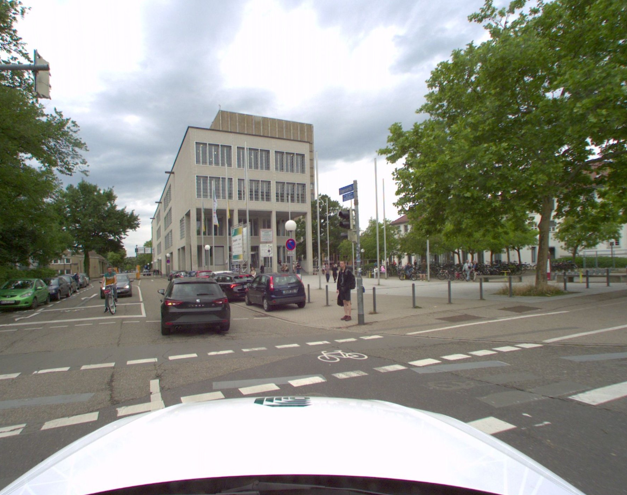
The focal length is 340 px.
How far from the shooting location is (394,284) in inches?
1134

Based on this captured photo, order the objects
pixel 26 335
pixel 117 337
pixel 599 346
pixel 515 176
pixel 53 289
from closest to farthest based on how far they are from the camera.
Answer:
1. pixel 599 346
2. pixel 117 337
3. pixel 26 335
4. pixel 515 176
5. pixel 53 289

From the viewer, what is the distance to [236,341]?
7.31 metres

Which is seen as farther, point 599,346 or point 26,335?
point 26,335

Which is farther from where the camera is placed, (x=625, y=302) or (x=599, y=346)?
(x=625, y=302)

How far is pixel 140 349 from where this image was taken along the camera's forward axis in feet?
21.1

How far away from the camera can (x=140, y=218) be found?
62861 mm

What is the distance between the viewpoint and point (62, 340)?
7476 millimetres

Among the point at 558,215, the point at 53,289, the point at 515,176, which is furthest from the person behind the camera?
the point at 53,289

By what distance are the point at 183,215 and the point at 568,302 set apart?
1785 inches

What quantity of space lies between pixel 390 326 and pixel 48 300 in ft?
60.5

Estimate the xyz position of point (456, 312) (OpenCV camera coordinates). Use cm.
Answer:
(431, 199, 1090)

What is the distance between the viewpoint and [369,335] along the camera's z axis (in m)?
7.84

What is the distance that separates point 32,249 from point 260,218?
2962 cm

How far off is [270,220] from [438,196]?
41.3m

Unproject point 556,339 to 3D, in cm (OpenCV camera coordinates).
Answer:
(496, 190, 754)

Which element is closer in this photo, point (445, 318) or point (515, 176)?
point (445, 318)

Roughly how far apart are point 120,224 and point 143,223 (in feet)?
28.8

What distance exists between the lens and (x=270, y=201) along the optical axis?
47.1 m

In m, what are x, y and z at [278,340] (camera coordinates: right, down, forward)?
(-0.81, 2.02, 7.30)

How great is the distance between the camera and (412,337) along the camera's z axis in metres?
7.61

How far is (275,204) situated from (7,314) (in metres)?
35.5

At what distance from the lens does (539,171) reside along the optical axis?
38.5ft
